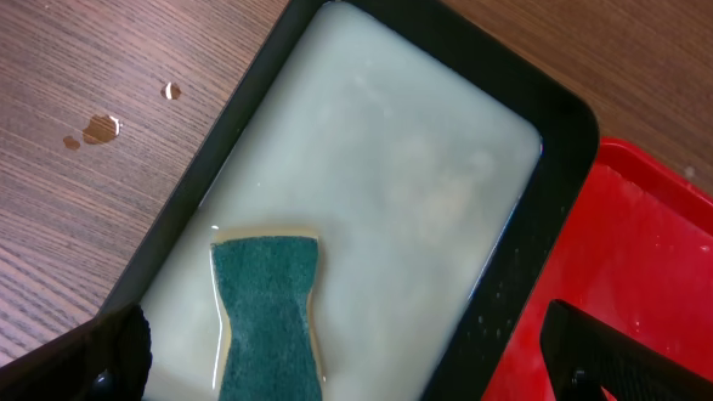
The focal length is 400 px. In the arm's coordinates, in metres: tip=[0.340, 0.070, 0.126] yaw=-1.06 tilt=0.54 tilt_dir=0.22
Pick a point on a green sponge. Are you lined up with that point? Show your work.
Green sponge: at (265, 260)
Going straight down, the gripper lands at: (307, 262)
Error right in the picture ≈ -0.021 m
Error up in the picture ≈ 0.001 m
Picture right, in the arm's axes = (cos(yaw), sin(yaw)) = (cos(-1.06), sin(-1.06)) = (0.489, -0.872)
Picture up, in the arm's axes = (-sin(yaw), cos(yaw)) = (0.872, 0.489)
Move = error right * picture right + error up * picture up = -0.021 * (0.489, -0.872) + 0.001 * (0.872, 0.489) = (-0.009, 0.019) m
Goal = tip + move = (0.340, 0.070) + (-0.009, 0.019) = (0.331, 0.089) m
Distance to move = sqrt((-0.009)^2 + 0.019^2) = 0.021 m
Lined up (within 0.02 m)? 0.021 >= 0.02, so no
